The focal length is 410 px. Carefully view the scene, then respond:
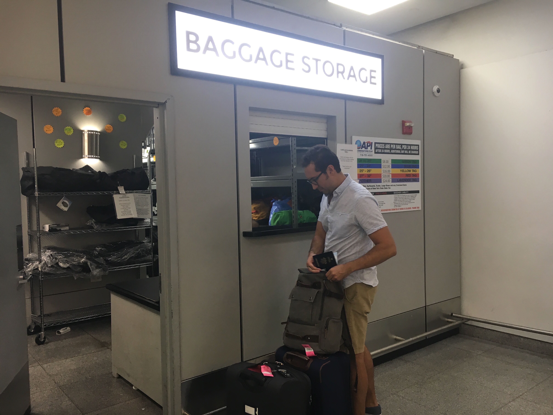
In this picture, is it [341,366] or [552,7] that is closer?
[341,366]

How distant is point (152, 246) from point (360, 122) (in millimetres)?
2729

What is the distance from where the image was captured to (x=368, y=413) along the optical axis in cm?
238

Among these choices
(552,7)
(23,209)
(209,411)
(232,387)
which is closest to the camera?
(232,387)

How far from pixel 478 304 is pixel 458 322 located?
26 centimetres

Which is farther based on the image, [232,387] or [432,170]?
[432,170]

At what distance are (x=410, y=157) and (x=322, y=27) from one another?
53.2 inches

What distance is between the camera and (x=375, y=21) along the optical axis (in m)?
4.25

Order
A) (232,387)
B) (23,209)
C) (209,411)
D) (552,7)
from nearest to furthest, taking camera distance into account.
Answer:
(232,387) → (209,411) → (552,7) → (23,209)

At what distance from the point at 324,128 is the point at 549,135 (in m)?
1.94

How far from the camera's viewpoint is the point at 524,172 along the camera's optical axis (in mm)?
3549

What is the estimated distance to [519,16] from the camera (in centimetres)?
362

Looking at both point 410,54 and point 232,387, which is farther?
point 410,54

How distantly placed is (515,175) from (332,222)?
87.4 inches

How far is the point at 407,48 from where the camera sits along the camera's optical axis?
3498 millimetres

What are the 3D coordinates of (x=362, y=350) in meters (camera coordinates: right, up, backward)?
(0.48, -0.81, -2.29)

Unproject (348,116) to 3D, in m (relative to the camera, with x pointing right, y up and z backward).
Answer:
(0.55, 0.69, -3.10)

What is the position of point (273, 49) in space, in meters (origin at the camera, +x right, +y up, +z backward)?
(-0.02, 1.00, -2.58)

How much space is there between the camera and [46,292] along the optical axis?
434 cm

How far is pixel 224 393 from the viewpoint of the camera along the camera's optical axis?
2.45 meters

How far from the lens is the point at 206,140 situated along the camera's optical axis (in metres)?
2.36

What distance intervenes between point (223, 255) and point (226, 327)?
17.1 inches

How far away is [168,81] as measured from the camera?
221 cm
